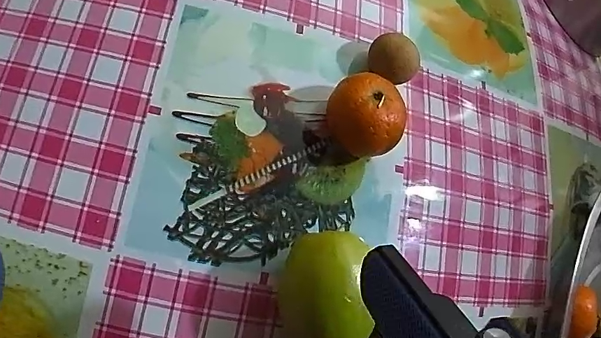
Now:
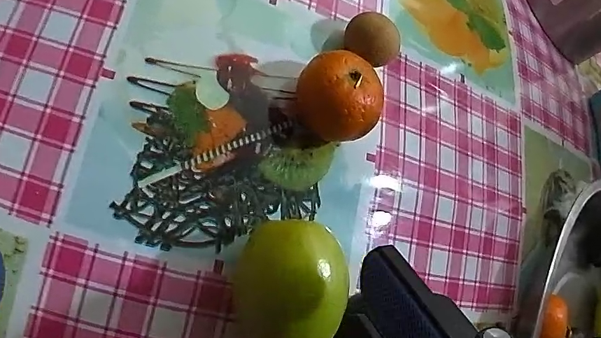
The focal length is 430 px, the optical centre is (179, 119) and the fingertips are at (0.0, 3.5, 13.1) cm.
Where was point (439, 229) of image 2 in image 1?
[468, 231]
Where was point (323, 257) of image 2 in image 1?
[356, 265]
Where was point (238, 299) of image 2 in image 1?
[282, 306]
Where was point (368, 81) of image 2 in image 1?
[390, 99]
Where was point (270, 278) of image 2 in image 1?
[308, 286]
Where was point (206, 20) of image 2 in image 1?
[240, 54]
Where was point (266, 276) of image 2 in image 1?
[305, 285]
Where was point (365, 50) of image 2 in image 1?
[387, 69]
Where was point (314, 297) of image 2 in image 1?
[349, 302]
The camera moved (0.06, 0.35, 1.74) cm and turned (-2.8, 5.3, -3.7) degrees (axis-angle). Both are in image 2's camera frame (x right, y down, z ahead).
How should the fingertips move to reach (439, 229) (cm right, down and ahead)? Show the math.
Same point in image 1: (468, 231)
Lens distortion: too large to triangulate
Estimated depth ≈ 17.4 cm
Right of the camera ≈ 12.5 cm
Down from the camera ≈ 5.3 cm
From the fingertips = (right, down, depth) - fingertips = (12.5, 5.3, 17.4) - (0.0, 3.5, 13.1) = (12.5, 1.8, 4.3) cm
Between the fingers? no
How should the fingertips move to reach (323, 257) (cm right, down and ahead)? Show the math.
Same point in image 1: (356, 265)
Lens distortion: too large to triangulate
Estimated depth ≈ 12.3 cm
Right of the camera ≈ 4.5 cm
Down from the camera ≈ 4.3 cm
From the fingertips = (right, down, depth) - fingertips = (4.5, 4.3, 12.3) - (0.0, 3.5, 13.1) = (4.5, 0.8, -0.8) cm
Between the fingers? maybe
